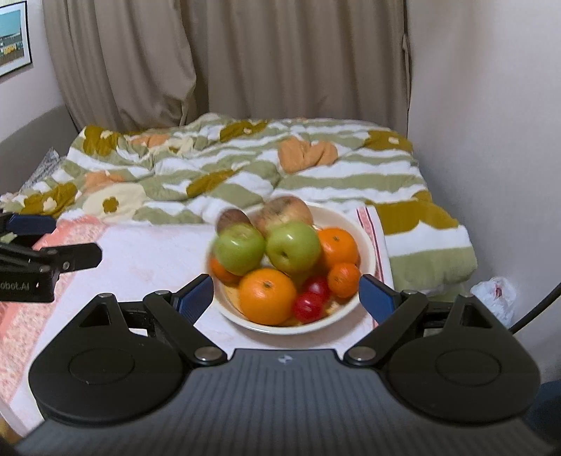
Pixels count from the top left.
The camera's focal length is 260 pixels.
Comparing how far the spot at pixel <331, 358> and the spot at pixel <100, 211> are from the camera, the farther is the spot at pixel <100, 211>.
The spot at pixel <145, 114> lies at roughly 1286 millimeters from the camera.
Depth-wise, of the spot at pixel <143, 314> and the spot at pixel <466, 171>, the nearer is the spot at pixel <143, 314>.
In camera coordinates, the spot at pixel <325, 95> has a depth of 1299 millimeters.
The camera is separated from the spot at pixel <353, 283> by 242 millimeters.
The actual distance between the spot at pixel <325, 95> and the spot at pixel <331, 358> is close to 1433 millimeters.
